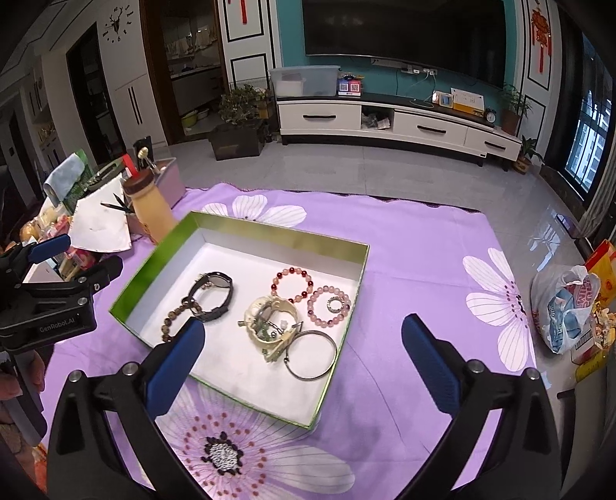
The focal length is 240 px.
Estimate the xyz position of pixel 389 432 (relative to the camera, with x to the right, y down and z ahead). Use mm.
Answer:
(90, 193, 183)

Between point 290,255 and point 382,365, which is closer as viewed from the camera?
point 382,365

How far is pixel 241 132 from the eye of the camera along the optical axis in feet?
5.020

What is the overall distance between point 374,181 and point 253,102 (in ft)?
3.797

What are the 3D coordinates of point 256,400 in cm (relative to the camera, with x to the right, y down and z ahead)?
(-5.3, 16.6, 21.8)

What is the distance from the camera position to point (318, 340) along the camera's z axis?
0.870ft

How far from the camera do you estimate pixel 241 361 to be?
0.825ft

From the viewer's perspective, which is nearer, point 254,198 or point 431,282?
point 431,282

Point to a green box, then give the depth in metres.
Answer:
(154,262), 0.291 metres

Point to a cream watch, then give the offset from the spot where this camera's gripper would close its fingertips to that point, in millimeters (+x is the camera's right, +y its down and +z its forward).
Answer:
[270, 319], offset (-45, 52, 160)

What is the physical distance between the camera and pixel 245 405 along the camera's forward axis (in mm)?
157

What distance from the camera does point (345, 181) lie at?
1.338 m

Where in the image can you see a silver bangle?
(312,377)

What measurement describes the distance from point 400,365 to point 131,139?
3.351 meters

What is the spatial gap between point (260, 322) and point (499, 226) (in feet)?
4.682

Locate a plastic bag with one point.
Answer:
(566, 308)

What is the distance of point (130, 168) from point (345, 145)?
1.645 metres

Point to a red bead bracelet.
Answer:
(295,271)

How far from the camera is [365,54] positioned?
1280 millimetres

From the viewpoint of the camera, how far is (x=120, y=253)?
0.393 meters

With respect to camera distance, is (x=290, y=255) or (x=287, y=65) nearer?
(x=290, y=255)

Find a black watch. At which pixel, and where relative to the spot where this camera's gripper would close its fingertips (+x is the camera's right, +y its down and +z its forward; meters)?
[216, 296], offset (-0.127, 0.030, 0.188)

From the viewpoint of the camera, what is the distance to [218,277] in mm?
312
